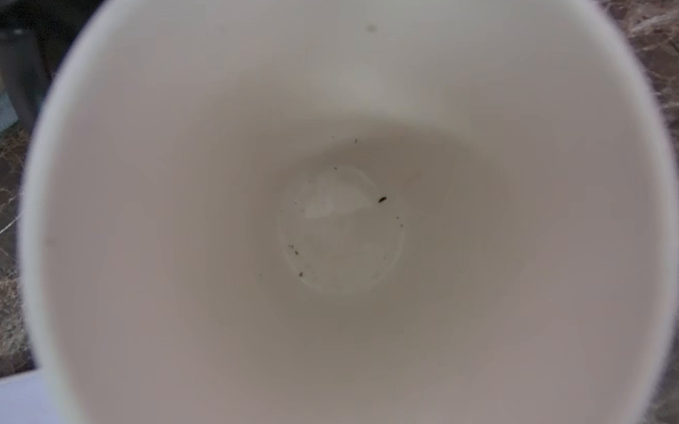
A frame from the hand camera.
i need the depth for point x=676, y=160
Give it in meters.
0.198 meters.
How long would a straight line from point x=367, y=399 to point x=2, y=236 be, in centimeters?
Straight line: 24.9 centimeters.
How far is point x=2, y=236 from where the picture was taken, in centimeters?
Approximately 20.7 centimeters.
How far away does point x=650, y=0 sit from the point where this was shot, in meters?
Roughly 0.203 meters from the viewpoint.
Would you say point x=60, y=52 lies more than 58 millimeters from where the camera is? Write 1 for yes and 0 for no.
1
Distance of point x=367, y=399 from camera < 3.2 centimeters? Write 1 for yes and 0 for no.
0
